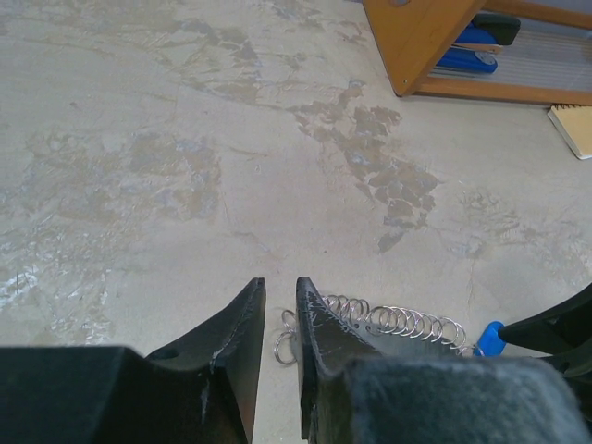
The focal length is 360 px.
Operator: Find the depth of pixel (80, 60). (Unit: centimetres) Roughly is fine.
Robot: 31 cm
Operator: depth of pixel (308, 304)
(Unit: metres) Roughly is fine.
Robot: 0.11 m
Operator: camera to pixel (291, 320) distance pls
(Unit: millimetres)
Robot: 277 mm
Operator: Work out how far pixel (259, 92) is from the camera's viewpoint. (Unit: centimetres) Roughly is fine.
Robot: 36 cm
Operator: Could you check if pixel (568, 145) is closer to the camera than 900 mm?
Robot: yes
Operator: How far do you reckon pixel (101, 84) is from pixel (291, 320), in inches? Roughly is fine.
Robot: 10 in
